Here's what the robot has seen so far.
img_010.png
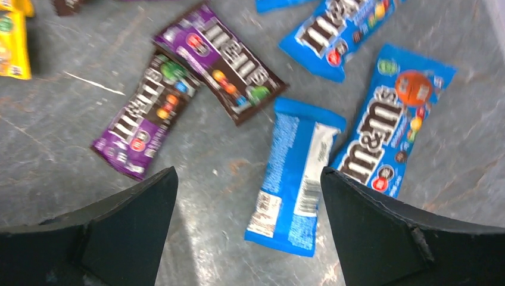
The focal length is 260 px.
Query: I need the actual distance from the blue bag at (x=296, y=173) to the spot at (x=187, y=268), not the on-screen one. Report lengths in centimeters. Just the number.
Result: 14.3
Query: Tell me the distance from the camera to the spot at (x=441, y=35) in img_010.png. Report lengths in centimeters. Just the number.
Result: 23.2
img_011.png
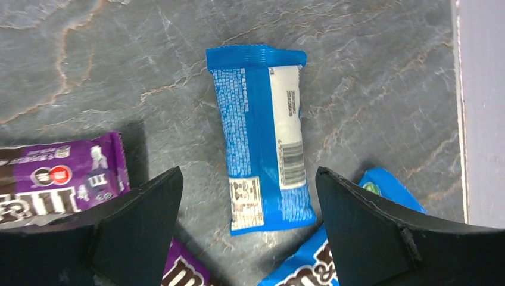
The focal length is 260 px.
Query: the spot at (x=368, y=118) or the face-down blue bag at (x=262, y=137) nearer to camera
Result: face-down blue bag at (x=262, y=137)
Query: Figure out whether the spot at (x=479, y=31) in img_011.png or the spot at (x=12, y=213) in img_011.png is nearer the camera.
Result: spot at (x=12, y=213) in img_011.png
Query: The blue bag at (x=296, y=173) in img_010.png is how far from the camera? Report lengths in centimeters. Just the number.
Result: 21.9
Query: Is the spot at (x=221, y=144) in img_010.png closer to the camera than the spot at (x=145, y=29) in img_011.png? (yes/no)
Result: no
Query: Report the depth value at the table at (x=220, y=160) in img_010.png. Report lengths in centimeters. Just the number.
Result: 24.8
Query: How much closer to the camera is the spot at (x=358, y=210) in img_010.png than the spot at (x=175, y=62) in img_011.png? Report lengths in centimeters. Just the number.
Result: 7.5
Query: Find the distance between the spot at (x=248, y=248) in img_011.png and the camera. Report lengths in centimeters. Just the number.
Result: 20.4
